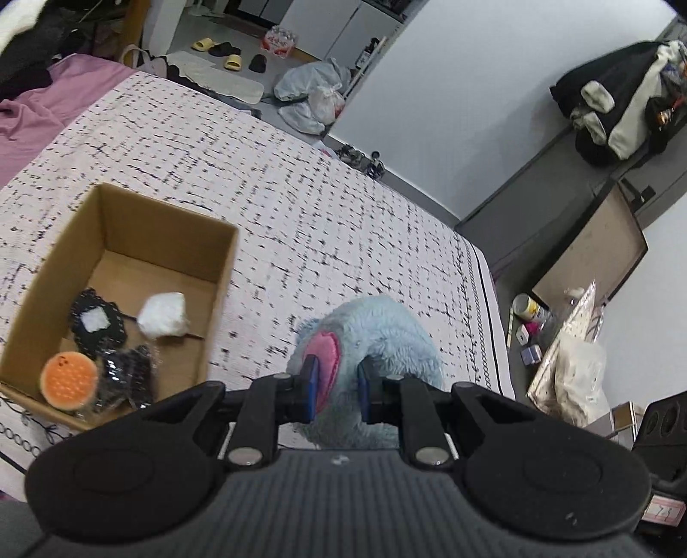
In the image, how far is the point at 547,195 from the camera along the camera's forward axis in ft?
3.92

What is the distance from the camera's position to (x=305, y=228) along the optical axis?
0.47 m

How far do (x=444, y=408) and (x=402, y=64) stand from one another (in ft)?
4.92

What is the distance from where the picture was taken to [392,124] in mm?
1402

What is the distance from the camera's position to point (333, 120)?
1463 millimetres

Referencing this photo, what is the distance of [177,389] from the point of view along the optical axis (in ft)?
0.84

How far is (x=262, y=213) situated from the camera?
445 millimetres

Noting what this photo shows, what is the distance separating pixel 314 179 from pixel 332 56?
7.390 feet

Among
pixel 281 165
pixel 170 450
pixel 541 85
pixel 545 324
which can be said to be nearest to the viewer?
pixel 170 450

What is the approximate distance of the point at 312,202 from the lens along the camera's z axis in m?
0.52

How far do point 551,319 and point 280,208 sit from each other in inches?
29.49

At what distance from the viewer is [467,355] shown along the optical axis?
517mm

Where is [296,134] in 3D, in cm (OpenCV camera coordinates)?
(-20.5, -74.6, 143.2)

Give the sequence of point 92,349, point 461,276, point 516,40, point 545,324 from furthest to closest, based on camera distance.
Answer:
point 516,40, point 545,324, point 461,276, point 92,349

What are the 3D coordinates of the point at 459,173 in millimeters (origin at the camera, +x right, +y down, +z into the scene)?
(640, -601, 1543)

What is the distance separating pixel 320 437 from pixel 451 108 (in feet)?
5.11

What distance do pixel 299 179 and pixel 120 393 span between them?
0.44m

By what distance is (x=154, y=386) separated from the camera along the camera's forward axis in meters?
0.23

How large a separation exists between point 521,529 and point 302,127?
164.8 cm

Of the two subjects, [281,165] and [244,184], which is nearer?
[244,184]

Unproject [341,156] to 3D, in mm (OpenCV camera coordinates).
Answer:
(11, -599, 1384)

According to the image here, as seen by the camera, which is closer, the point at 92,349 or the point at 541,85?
the point at 92,349

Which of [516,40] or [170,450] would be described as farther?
[516,40]
